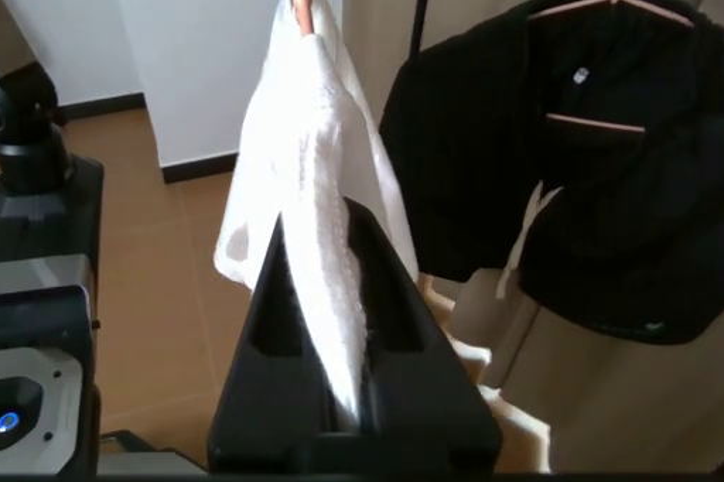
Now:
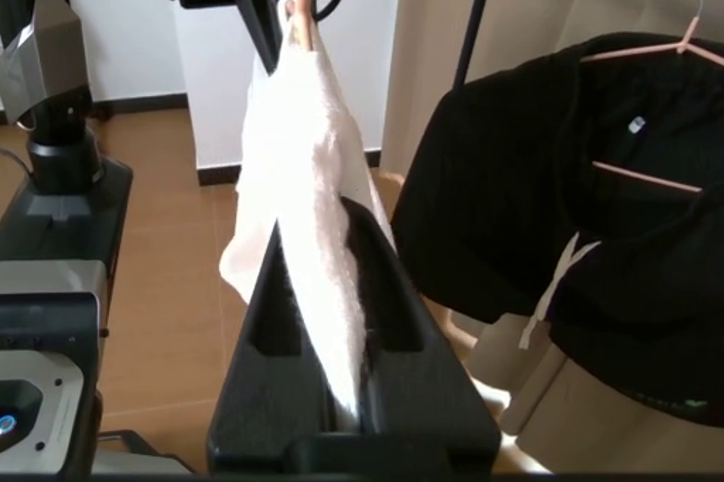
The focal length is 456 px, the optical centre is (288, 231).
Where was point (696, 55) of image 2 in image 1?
[628, 4]
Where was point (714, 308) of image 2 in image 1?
[664, 238]
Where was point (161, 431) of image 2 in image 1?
[156, 430]
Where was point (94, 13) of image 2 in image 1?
[31, 14]
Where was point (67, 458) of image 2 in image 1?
[76, 446]
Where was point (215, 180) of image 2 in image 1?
[181, 176]
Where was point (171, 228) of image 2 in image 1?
[142, 228]
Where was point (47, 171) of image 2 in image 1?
[16, 172]
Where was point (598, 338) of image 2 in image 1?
[566, 280]
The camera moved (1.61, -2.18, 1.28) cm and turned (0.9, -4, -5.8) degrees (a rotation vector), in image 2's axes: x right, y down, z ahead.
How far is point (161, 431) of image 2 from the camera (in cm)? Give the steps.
Same point in image 1: (156, 430)
Lens distortion: small
With the camera's turn undone = (156, 430) rotated by (-0.9, 4, 5.8) degrees = (170, 422)
Shift in x = 170 - 161 = 9 px, too small to triangulate
Depth ≈ 117.4 cm
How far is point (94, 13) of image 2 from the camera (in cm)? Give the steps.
Same point in image 1: (31, 14)
Lens distortion: small
With the camera's turn undone = (31, 14) rotated by (-0.9, 4, 5.8) degrees = (95, 8)
Shift in y = 8 - 13 = -5 px, too small to triangulate
Depth ≈ 211.0 cm
